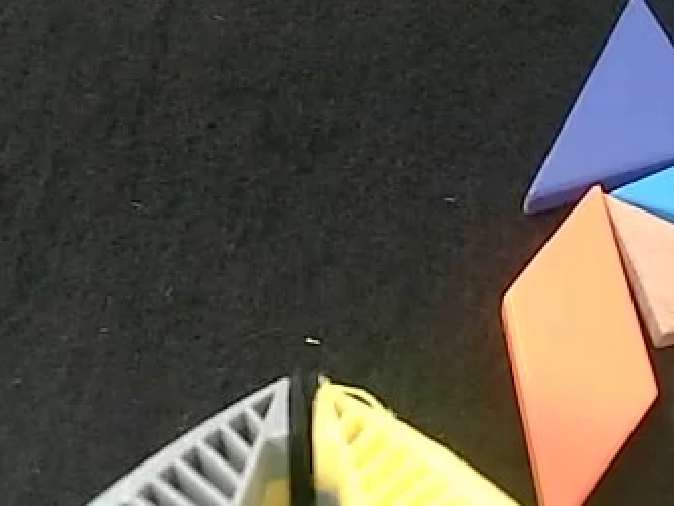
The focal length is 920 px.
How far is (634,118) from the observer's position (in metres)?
0.199

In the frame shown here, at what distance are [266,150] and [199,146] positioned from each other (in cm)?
1.6

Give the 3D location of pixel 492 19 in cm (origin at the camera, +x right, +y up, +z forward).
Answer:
(3.8, 5.7, 22.6)

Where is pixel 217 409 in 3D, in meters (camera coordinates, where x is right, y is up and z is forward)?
(-0.024, -0.031, 0.183)

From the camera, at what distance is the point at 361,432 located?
120mm

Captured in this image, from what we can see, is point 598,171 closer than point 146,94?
Yes

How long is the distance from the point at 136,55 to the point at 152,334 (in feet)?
0.256

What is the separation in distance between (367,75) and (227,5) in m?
0.044

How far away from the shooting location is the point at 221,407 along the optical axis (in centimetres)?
18.2

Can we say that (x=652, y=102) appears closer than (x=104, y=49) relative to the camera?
Yes

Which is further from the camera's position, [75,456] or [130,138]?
[130,138]

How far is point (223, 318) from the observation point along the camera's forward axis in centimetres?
19.3

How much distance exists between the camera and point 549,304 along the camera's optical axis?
17.8 cm

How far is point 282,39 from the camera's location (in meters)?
0.230

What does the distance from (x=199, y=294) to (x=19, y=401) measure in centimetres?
4.2

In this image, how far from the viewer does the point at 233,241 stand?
0.662 ft

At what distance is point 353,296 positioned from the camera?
0.192 m

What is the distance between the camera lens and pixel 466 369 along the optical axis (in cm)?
18.2

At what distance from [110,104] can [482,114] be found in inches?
3.53

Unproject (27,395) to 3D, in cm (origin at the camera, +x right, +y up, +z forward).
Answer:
(-6.3, -2.9, 18.9)

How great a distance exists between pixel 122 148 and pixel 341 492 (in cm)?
13.0
